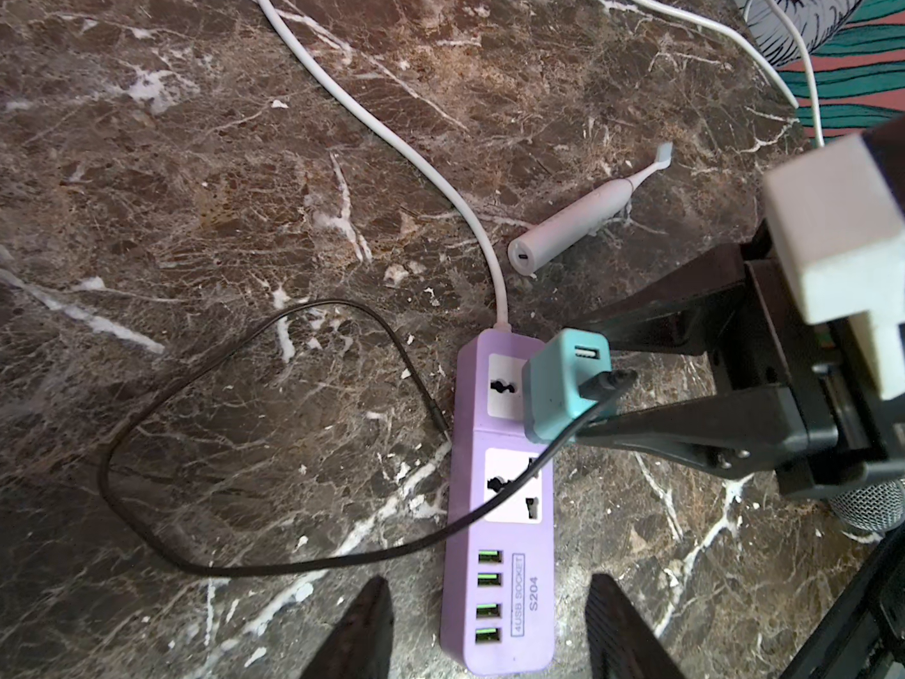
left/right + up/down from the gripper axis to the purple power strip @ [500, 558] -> Right 6 millimetres and down 92 millimetres.
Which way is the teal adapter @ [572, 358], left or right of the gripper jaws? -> Right.
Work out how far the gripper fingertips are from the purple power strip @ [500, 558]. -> Approximately 124 millimetres.
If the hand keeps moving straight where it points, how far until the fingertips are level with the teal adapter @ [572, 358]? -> Approximately 101 millimetres.
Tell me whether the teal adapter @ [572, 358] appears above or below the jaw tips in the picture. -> Above.
